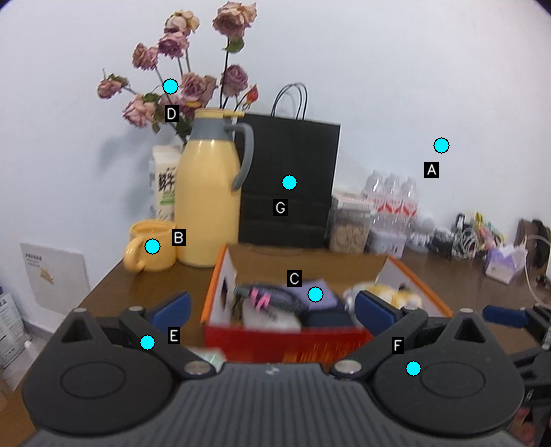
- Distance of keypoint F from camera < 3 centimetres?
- no
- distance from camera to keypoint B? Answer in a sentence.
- The camera is separated from keypoint B by 44.5 centimetres.
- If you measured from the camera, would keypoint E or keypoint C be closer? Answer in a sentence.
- Measured from the camera, the closer of keypoint E and keypoint C is keypoint E.
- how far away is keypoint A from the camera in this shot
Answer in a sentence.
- The picture puts keypoint A at a depth of 70.3 centimetres.
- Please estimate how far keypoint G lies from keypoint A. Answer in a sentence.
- Between keypoint G and keypoint A, the distance is 56.3 centimetres.
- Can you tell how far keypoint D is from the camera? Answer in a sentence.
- The camera is separated from keypoint D by 61.7 centimetres.
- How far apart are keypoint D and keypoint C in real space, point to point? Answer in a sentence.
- The direct distance between keypoint D and keypoint C works out to 67.0 centimetres.
